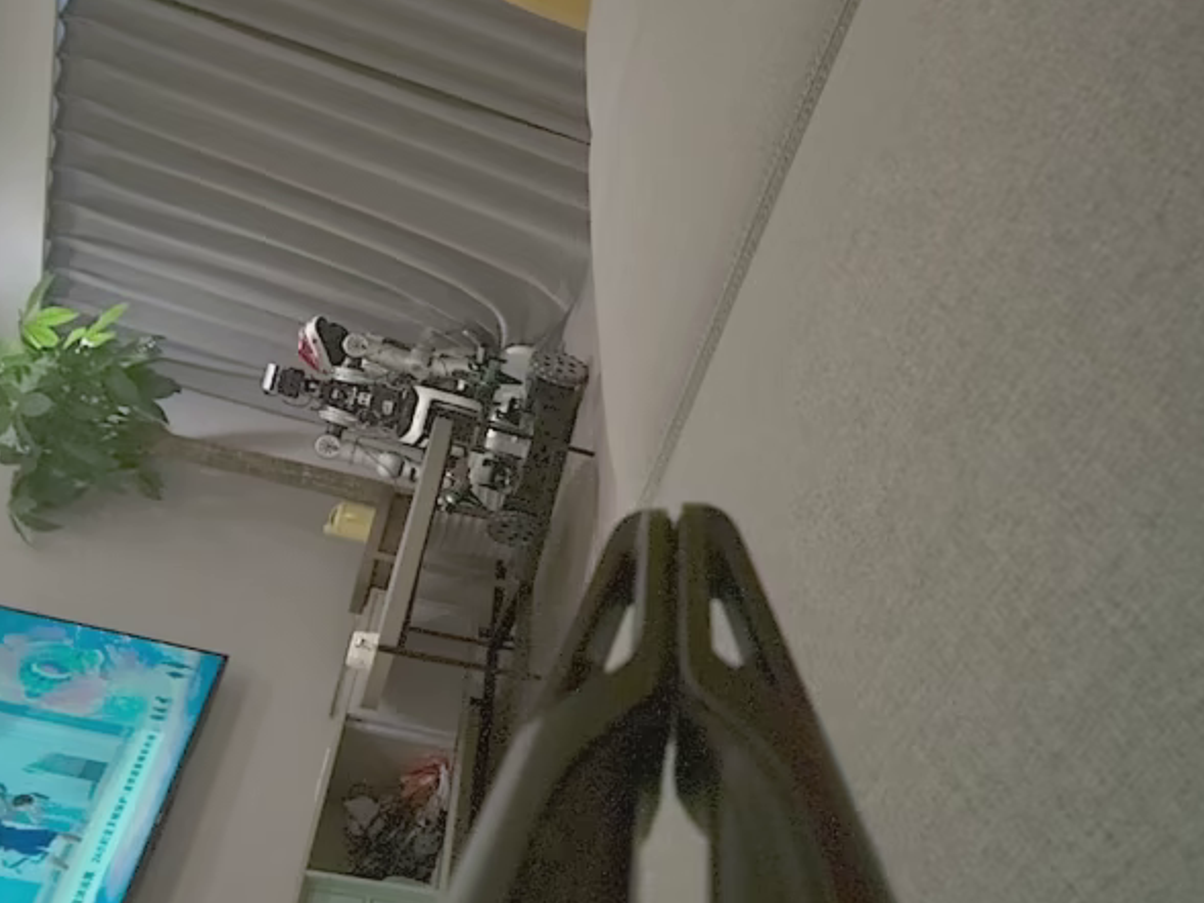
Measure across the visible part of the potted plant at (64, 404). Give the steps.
Actual size ≈ 76.5 cm
Edges: (29, 300), (97, 501)
Size in pixels = √((97 − 29)² + (501 − 300)²) = 212 px
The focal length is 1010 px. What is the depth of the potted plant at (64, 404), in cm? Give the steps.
Distance from the camera = focal length × actual size ÷ size in pixels = 1010 × 76.5 ÷ 212 = 364.5 cm
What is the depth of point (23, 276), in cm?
409.0
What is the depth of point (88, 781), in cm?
270.4
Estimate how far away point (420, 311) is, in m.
4.334
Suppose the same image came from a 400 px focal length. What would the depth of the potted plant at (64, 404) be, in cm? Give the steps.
Distance from the camera = focal length × actual size ÷ size in pixels = 400 × 76.5 ÷ 212 = 144.3 cm
